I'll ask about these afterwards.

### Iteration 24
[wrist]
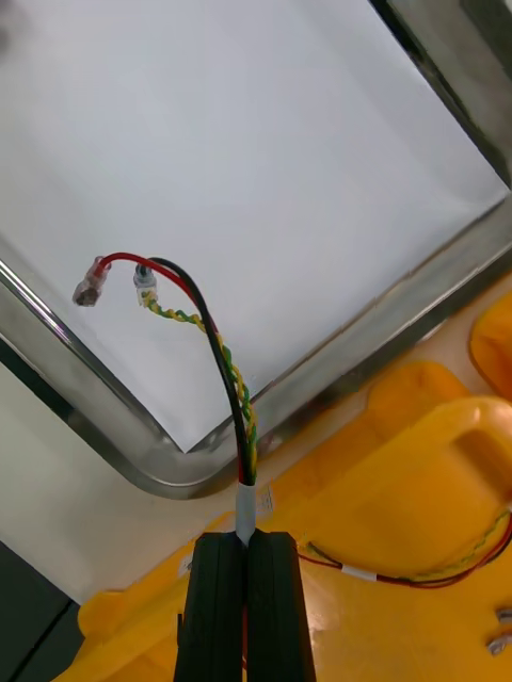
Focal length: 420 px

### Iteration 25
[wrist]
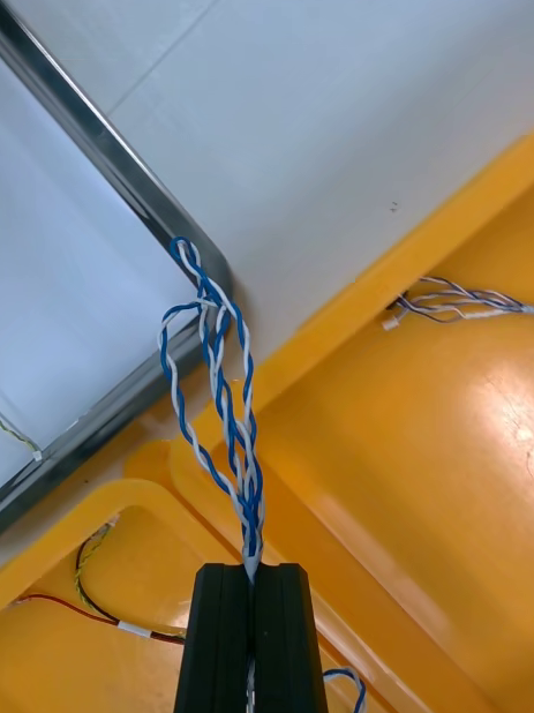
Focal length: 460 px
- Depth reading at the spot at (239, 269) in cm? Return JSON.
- {"result_cm": 25.9}
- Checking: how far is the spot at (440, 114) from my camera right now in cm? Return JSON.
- {"result_cm": 24.0}
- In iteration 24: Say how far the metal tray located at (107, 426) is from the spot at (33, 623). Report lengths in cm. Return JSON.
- {"result_cm": 19.7}
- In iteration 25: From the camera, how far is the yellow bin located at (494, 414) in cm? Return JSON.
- {"result_cm": 27.2}
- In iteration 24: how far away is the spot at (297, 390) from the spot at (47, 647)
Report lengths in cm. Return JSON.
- {"result_cm": 27.8}
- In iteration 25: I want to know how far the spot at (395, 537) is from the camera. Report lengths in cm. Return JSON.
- {"result_cm": 29.2}
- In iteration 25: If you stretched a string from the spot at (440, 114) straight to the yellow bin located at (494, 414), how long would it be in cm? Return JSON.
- {"result_cm": 17.0}
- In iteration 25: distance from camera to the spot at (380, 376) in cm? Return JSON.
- {"result_cm": 26.8}
